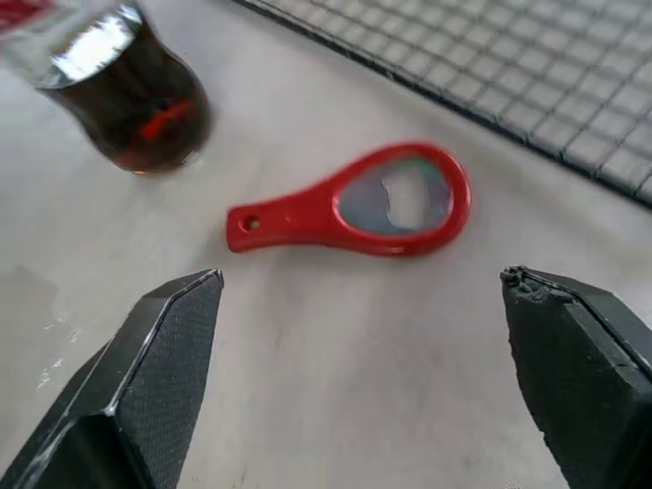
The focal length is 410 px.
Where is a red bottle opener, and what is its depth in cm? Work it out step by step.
Pixel: (342, 211)
Endpoints: (274, 199), (470, 199)
Apparent span = 470 - 274 = 196 px
Physical span ~ 7.2 cm
Distance = focal length * physical span / apparent span = 410 * 7.2 / 196 = 15.1 cm
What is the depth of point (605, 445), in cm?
6.2
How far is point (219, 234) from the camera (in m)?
0.166
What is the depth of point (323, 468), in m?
0.120
